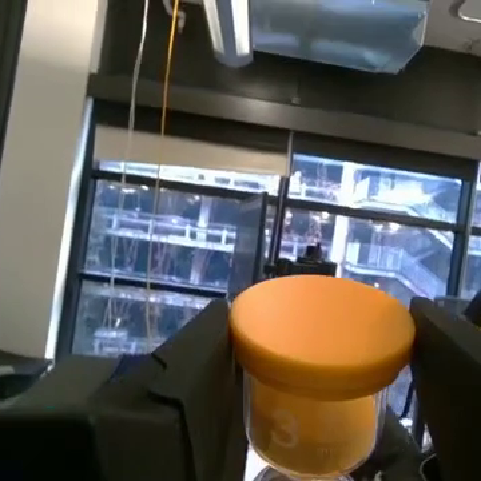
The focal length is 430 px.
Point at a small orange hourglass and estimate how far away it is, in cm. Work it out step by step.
Pixel: (322, 329)
Edge pixels: (244, 378), (395, 376)
Size in pixels = sqrt((395 - 244)**2 + (378 - 376)**2) = 151 px
Real size ~ 3.3 cm
Depth = focal length * real size / size in pixels = 430 * 3.3 / 151 = 9.4 cm
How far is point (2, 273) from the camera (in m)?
3.246
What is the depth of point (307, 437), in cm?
9.7
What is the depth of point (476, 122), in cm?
374.7
